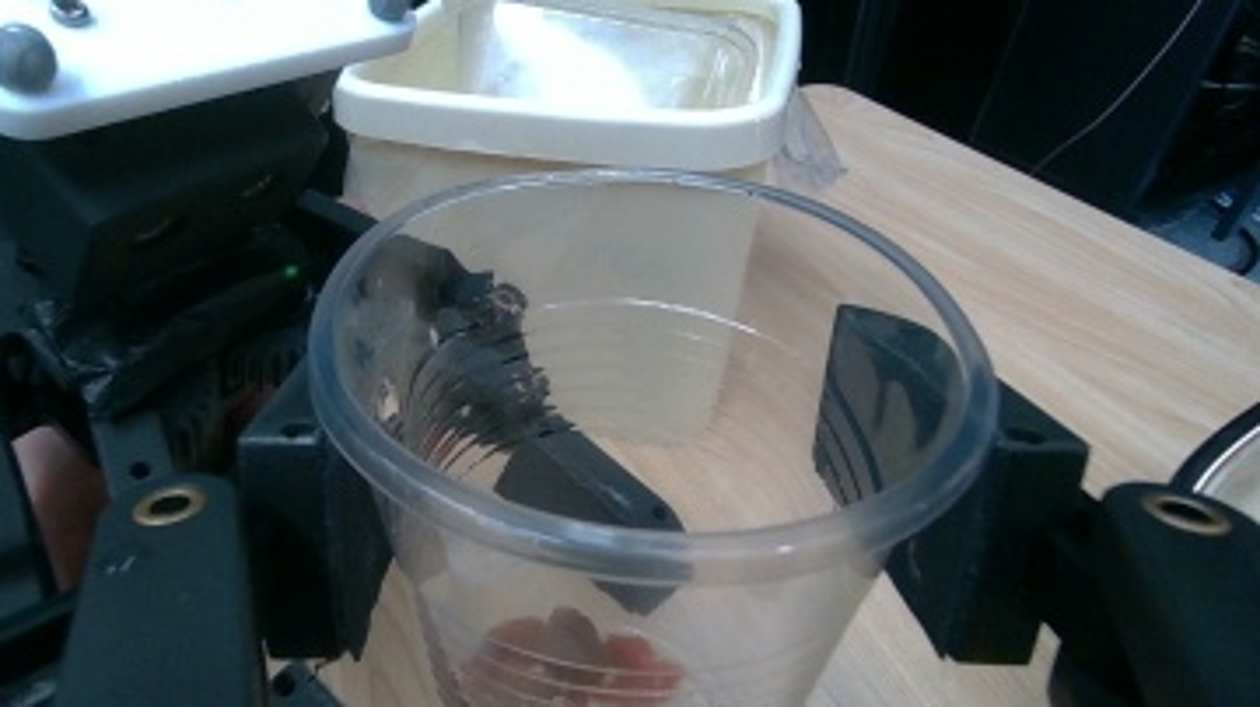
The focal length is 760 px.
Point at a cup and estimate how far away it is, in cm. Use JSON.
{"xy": [656, 390], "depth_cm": 14.1}
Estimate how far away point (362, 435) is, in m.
0.066
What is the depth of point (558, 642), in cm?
6.7
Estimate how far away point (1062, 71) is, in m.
1.273
